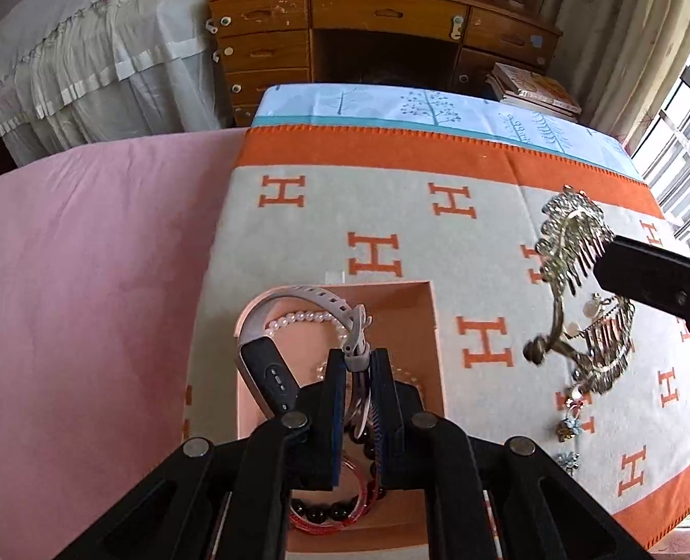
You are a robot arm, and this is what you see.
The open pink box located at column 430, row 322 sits 0.205 m from the camera.
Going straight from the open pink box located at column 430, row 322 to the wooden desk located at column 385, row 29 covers 1.001 m.
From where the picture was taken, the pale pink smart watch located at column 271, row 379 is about 0.130 m away.
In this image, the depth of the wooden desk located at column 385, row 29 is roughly 0.768 m.
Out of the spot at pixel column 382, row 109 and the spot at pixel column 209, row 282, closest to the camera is the spot at pixel column 209, row 282.
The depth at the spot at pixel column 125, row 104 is 0.886 m.
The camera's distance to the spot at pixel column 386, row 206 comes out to 0.300 m.
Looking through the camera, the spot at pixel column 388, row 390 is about 0.094 m away.
